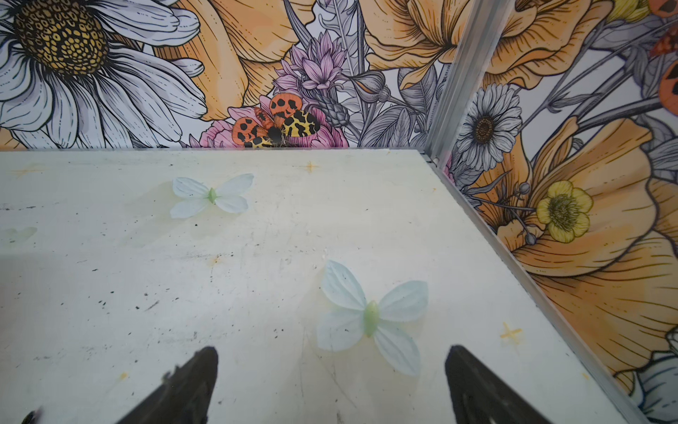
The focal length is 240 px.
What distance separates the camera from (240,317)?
0.657ft

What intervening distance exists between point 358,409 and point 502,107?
1.298 feet

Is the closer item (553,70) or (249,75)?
(553,70)

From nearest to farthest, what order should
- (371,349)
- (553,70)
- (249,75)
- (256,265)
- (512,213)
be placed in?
1. (371,349)
2. (256,265)
3. (553,70)
4. (512,213)
5. (249,75)

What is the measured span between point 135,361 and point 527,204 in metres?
0.44

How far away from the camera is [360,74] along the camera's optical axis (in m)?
0.39

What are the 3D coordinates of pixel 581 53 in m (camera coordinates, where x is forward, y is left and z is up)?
(0.248, -0.259, 0.165)

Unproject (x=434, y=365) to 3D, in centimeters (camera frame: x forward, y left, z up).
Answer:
(18.5, -7.9, -10.5)

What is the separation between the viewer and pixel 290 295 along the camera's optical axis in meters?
0.22

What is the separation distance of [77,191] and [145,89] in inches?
6.58

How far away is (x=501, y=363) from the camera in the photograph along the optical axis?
19.1 cm

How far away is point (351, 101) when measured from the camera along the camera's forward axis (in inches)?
16.38

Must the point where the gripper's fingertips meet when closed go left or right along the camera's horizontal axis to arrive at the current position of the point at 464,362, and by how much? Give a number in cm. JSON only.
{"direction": "right", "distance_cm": 4.6}

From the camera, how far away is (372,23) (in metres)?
0.35

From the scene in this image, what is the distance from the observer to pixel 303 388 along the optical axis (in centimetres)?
16.9

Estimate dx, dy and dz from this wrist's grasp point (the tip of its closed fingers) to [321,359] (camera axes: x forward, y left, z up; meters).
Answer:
(0.088, 0.008, -0.049)

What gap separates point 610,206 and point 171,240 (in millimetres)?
441

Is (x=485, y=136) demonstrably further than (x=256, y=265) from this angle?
Yes

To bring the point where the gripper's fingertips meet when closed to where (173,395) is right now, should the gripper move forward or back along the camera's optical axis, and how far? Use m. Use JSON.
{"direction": "back", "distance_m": 0.026}

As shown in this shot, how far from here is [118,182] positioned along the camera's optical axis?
308 millimetres

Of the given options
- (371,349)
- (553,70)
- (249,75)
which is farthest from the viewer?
(249,75)

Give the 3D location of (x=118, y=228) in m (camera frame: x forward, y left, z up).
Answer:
(0.256, 0.233, -0.007)

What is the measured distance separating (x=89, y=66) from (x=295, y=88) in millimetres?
281

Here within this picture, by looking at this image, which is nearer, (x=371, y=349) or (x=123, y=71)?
(x=371, y=349)

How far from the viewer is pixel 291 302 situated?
213 mm

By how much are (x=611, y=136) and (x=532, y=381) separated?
0.23 m

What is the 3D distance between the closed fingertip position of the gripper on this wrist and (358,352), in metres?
0.11
